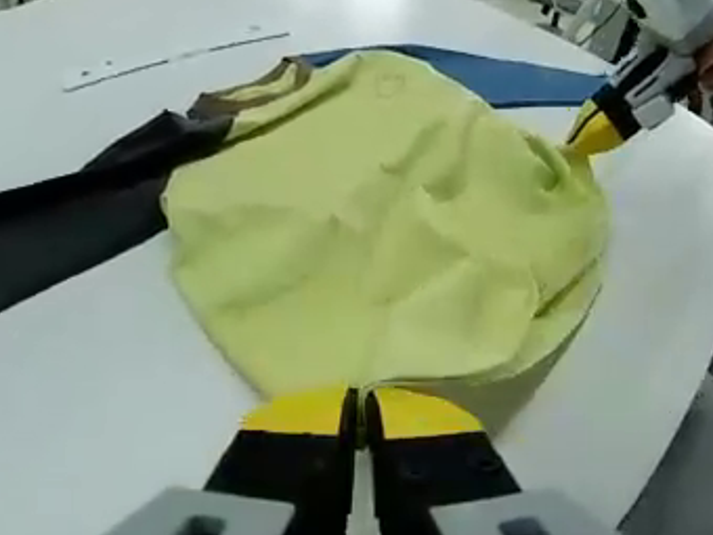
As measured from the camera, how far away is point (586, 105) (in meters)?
0.322

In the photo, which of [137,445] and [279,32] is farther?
[279,32]

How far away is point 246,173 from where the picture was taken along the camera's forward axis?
0.306 m

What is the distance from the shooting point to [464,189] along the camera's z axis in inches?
11.99

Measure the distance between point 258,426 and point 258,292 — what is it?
0.146m

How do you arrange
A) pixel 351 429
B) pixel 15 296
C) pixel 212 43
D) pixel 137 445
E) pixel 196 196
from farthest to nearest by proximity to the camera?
pixel 212 43
pixel 196 196
pixel 15 296
pixel 137 445
pixel 351 429

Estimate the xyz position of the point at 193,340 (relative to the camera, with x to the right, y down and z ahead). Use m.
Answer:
(-0.084, 0.040, 0.220)

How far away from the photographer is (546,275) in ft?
0.847

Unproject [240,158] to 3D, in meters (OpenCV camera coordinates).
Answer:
(-0.088, -0.081, 0.318)

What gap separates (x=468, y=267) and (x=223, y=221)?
0.150 m

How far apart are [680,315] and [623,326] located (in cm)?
5.9

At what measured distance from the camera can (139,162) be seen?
294mm

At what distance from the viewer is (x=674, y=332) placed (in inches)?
9.61

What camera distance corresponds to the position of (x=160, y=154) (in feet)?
0.992

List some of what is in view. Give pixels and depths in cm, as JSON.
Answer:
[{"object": "yellow garment", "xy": [378, 212], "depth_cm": 28.0}]

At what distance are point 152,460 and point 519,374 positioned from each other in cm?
18.6

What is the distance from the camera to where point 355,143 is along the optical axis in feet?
1.105

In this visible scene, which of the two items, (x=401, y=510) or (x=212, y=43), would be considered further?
(x=212, y=43)
